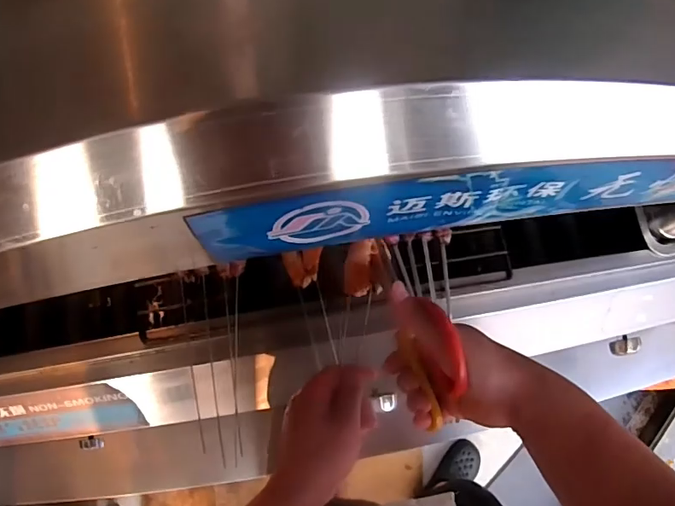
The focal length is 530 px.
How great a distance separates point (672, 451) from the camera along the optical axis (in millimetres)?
1516

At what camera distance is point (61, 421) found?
571 mm

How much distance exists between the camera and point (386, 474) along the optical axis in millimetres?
1390

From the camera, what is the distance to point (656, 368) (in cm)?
82.8

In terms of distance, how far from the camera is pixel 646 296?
648 millimetres

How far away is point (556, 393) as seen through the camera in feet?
1.152

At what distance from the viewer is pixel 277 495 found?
1.334ft

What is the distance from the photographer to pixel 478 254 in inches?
23.91
